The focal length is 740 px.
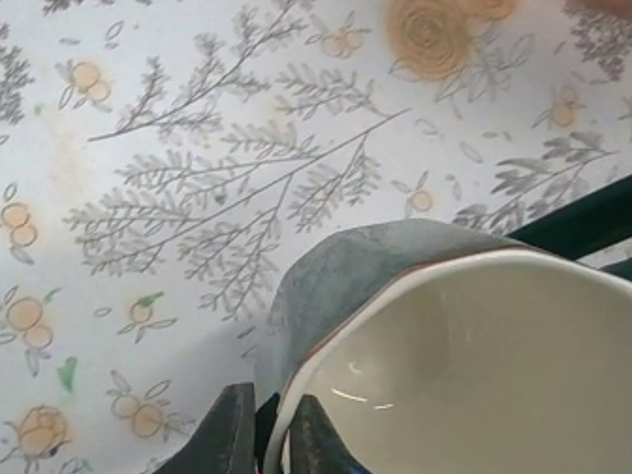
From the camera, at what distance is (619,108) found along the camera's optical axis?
1.241ft

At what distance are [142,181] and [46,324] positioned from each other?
66mm

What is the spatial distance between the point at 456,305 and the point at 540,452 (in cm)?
4.5

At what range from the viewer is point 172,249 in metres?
0.289

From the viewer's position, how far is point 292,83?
1.044 feet

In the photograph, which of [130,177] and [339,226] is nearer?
[130,177]

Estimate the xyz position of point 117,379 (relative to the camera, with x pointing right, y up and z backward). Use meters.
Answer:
(-0.076, -0.054, -0.274)

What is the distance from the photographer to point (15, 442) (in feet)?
0.846

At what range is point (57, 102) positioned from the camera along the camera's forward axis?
0.283 meters

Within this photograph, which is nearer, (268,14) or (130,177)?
(130,177)

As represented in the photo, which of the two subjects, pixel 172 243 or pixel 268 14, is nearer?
pixel 172 243

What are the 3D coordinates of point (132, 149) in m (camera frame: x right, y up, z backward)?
(-0.072, 0.034, -0.290)

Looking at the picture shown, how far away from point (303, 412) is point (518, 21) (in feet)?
0.948

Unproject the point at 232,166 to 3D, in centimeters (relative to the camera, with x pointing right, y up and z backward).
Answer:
(-3.4, 2.8, -30.3)

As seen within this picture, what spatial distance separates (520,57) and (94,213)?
21.1 centimetres

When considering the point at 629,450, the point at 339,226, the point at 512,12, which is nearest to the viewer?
the point at 629,450

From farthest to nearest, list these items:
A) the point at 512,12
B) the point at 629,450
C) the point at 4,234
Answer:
the point at 512,12 → the point at 4,234 → the point at 629,450

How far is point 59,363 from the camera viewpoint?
26.8 centimetres

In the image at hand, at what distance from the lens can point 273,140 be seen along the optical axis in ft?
1.021

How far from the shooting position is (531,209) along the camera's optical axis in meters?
0.351

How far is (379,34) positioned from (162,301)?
0.152 meters

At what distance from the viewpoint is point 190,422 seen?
0.281 metres

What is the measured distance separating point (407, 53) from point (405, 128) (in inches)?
1.34
